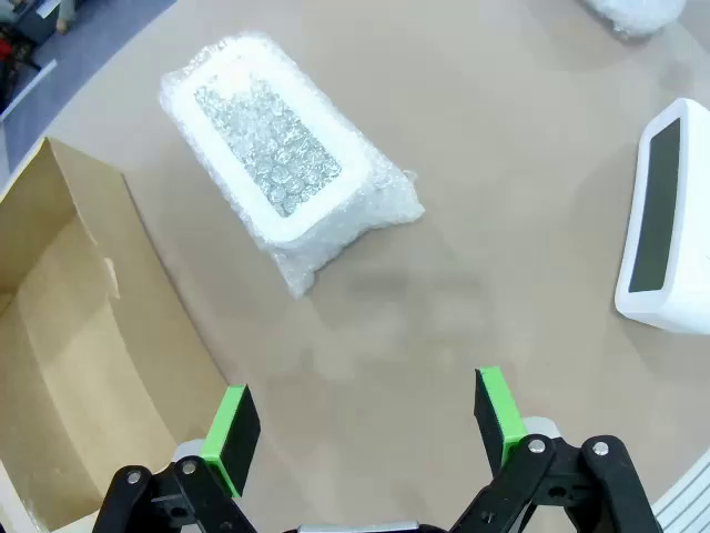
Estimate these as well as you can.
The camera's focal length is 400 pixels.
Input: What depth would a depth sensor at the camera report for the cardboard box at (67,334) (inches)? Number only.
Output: 11
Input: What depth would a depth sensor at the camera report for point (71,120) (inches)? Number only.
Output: 12
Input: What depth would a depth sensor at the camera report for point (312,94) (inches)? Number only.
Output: 8
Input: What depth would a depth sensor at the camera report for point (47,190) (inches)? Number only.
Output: 9
